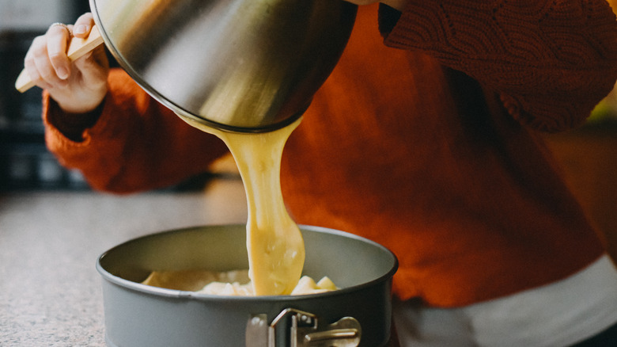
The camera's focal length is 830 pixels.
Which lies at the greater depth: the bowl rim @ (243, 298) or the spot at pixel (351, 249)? The spot at pixel (351, 249).
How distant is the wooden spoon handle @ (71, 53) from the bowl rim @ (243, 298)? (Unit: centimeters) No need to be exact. 32 cm.
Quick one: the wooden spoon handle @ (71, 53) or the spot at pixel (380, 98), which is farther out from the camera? The spot at pixel (380, 98).
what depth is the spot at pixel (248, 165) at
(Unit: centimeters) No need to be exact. 86 cm.
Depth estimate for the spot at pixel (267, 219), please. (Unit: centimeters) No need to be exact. 87 cm.
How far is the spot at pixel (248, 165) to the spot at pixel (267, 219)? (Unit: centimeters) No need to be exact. 6 cm.
